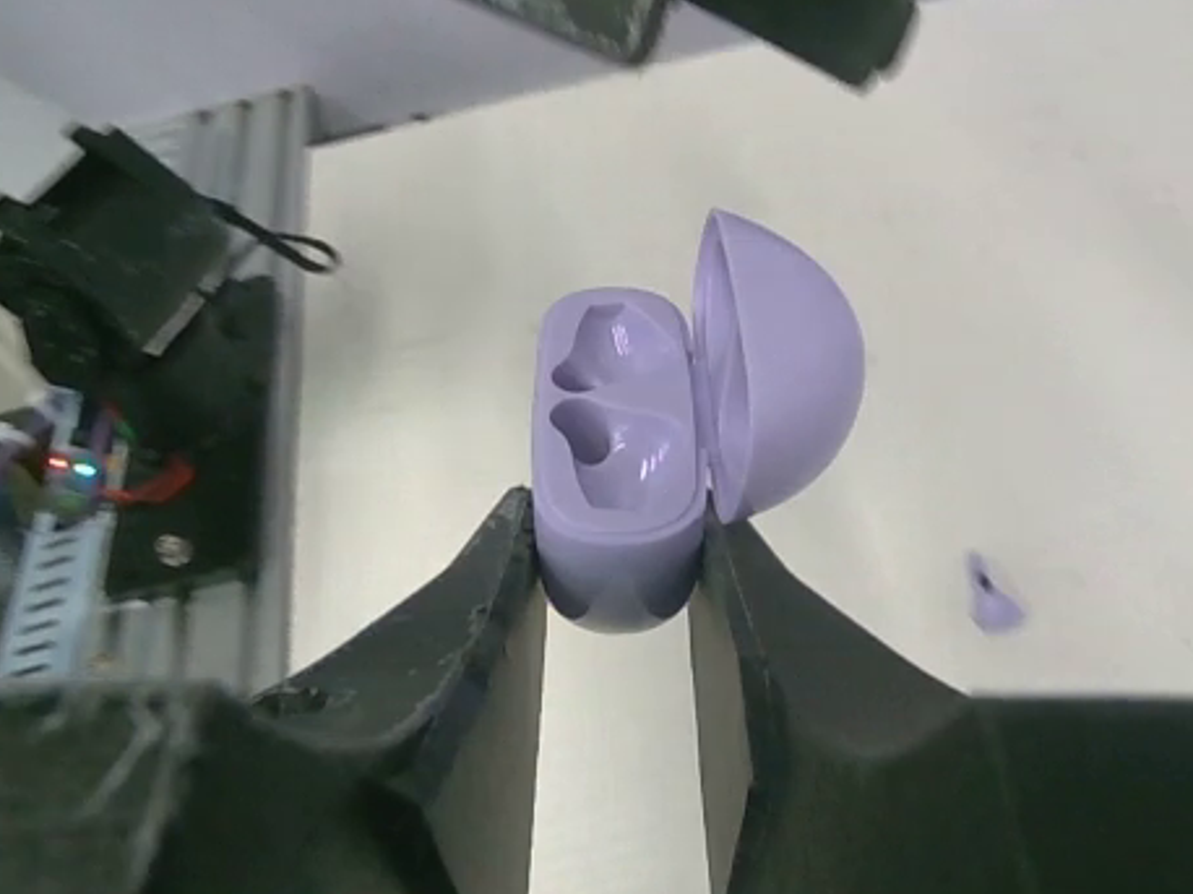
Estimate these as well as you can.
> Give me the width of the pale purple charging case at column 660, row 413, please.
Approx. 45mm.
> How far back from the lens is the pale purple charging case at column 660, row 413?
Approx. 122mm.
